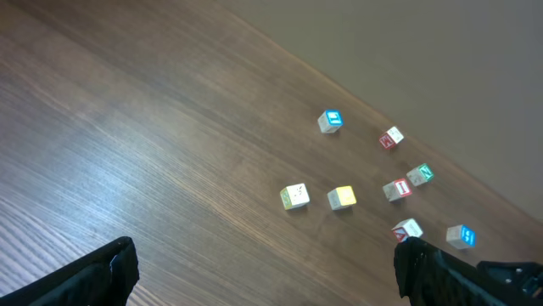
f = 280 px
**Question:** How far are you from the small wooden cube at [342, 199]? Measure from the fingertips.
**Answer:** roughly 35.5 cm

